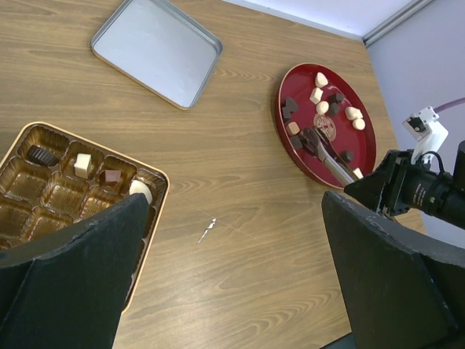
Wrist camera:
Question: How far forward until the jaws are level with the chocolate at (x=38, y=156)?
1: 108 mm
2: 157 mm
Answer: 2: 157 mm

Question: Checking alignment with the chocolate at (x=38, y=156): does the arm go left or right?
1: left
2: right
Answer: 1: left

